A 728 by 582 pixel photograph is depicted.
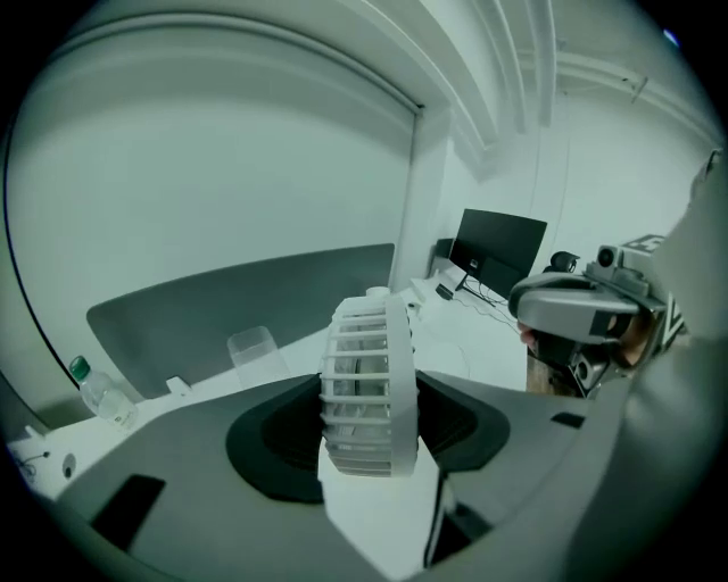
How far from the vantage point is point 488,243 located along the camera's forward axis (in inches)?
30.36

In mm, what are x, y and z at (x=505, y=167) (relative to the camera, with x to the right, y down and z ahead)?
(1339, -1178, 1173)

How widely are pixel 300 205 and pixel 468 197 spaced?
1348 mm

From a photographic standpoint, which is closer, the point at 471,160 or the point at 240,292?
the point at 240,292

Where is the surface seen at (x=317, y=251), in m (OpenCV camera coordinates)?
(-0.115, -0.090, 0.394)

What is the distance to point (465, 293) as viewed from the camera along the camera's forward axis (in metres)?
0.895

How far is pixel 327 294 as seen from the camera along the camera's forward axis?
47.0 centimetres

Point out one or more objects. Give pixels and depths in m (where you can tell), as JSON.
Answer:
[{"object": "fan", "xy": [366, 381]}, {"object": "black monitor", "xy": [501, 254], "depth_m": 0.691}]

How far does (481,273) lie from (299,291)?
2.867 ft

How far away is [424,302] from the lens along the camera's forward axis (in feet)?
2.425

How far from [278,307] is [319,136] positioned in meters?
0.608

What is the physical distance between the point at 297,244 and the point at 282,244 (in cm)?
5.9

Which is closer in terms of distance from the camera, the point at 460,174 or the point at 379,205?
the point at 379,205

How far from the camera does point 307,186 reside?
552mm

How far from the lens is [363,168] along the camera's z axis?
67.9 centimetres

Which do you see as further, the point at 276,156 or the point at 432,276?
the point at 432,276

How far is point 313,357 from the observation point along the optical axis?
42.3cm

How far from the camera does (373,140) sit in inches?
25.43
